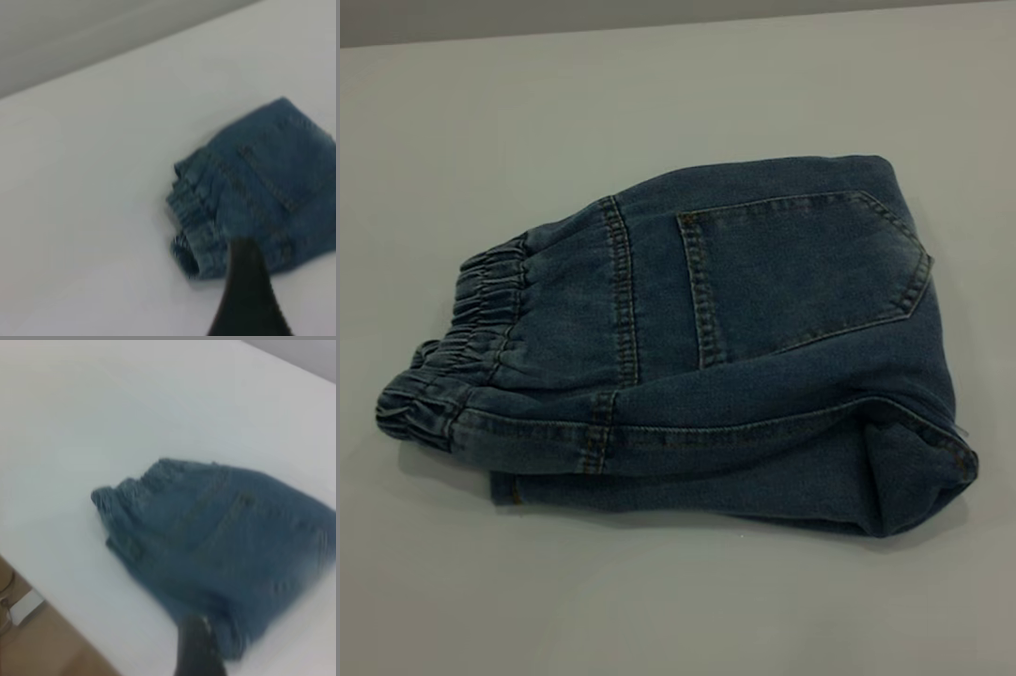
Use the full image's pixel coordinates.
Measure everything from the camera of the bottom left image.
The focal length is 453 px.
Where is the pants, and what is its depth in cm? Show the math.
Position in the image: (234, 542)
Opposite edges: (155, 462), (294, 600)
Size in the image = sqrt((294 - 155)^2 + (600 - 462)^2) = 196 px
Actual size ≈ 25.2 cm
Depth = focal length * actual size / size in the image = 453 * 25.2 / 196 = 58.2 cm
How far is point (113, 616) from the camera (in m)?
0.567
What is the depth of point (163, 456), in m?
0.705
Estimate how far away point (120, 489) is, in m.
0.613
